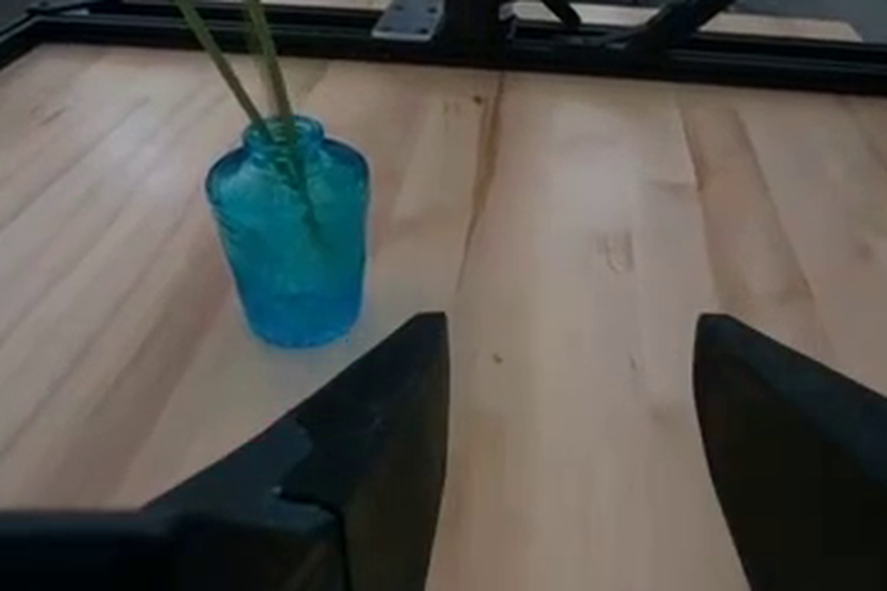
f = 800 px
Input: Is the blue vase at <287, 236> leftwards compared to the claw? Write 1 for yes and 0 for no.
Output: 1
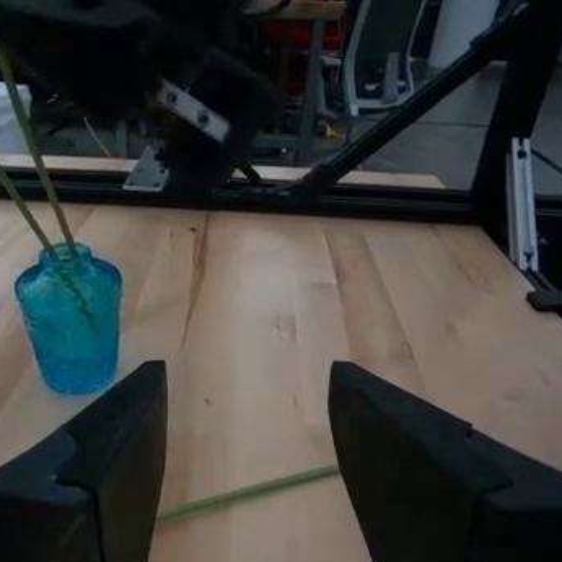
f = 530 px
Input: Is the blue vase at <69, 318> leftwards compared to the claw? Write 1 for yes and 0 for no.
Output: 1
